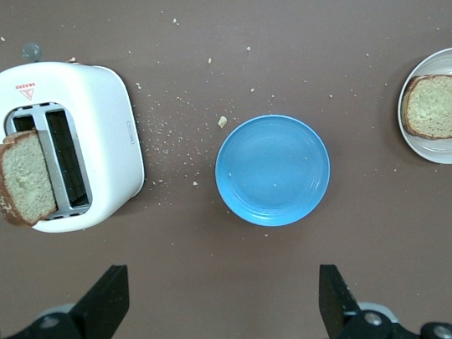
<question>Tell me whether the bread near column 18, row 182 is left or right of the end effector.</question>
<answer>Left</answer>
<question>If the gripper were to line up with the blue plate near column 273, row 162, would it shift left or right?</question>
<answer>Right</answer>
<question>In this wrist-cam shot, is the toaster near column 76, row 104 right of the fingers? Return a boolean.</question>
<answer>False</answer>
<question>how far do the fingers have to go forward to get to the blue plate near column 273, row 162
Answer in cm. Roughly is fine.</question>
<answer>Around 41cm</answer>
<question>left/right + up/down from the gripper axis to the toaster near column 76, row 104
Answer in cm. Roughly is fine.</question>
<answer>20cm to the left, 10cm up</answer>
